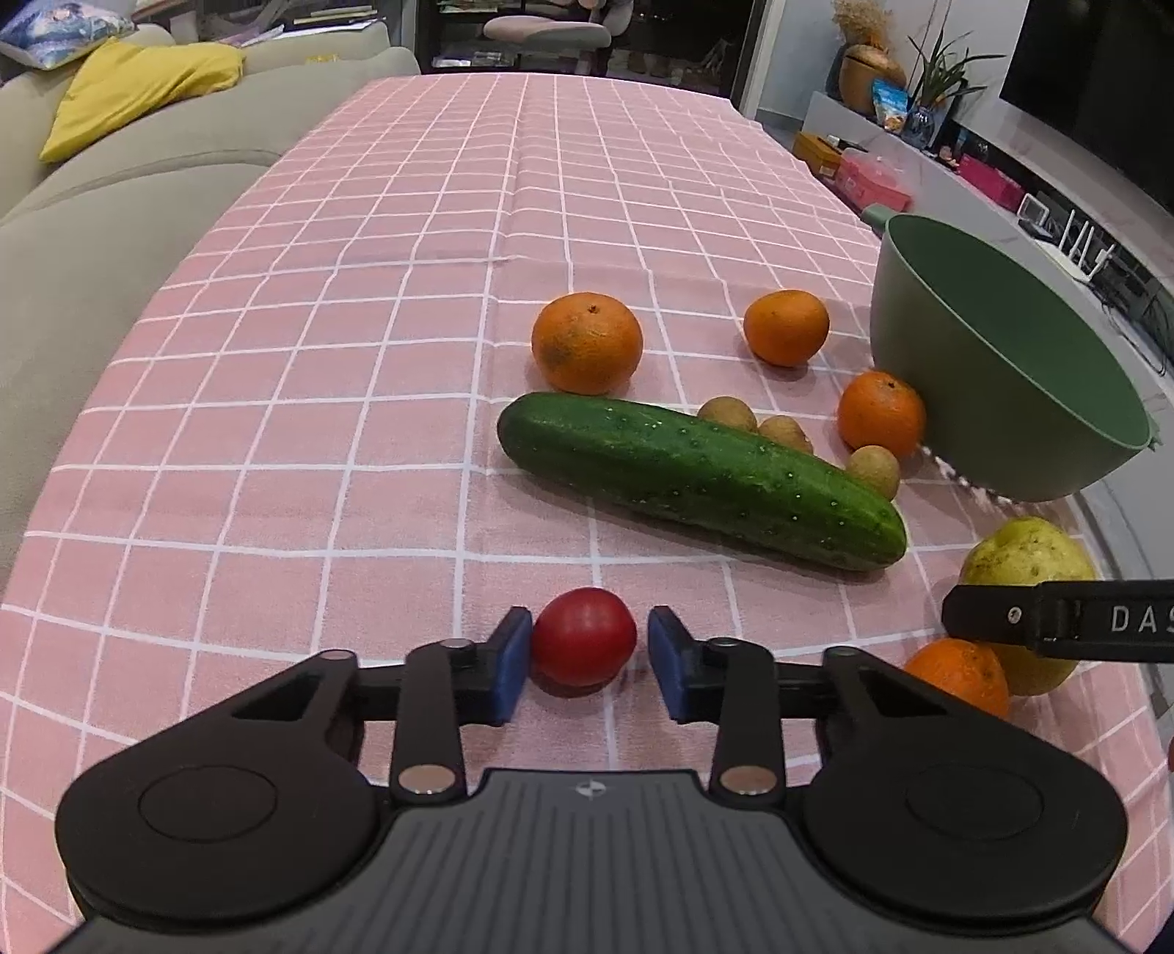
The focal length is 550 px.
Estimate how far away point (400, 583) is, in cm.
17.4
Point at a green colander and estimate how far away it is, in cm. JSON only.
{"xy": [1033, 409], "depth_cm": 17.0}
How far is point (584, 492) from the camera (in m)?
0.194
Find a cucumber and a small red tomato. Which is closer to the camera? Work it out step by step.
Cucumber: pixel (646, 459), depth ≈ 17.9 cm
Small red tomato: pixel (585, 634), depth ≈ 14.9 cm
Compare the depths: 14.9 < 17.9
Closer to the camera: small red tomato
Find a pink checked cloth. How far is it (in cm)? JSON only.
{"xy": [283, 475], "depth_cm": 19.4}
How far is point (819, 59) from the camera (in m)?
2.060
